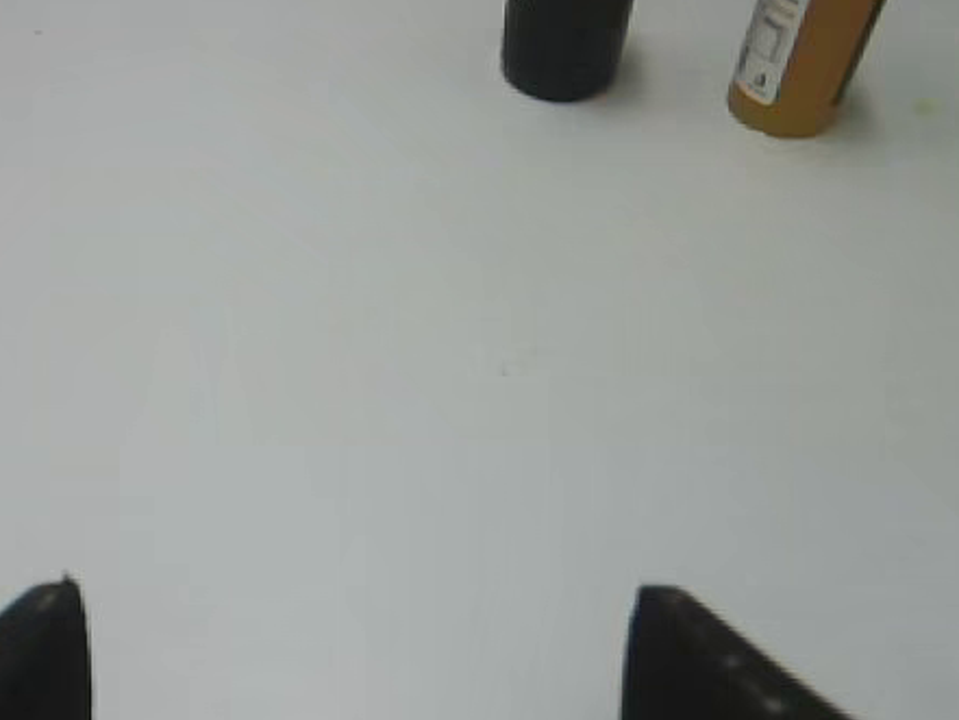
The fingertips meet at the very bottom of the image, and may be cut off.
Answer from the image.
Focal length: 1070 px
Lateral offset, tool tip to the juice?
Best guess: 8.1 in to the right.
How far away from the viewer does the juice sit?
Roughly 18.4 in from the viewpoint.
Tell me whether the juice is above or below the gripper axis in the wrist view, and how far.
Move 2.0 in up.
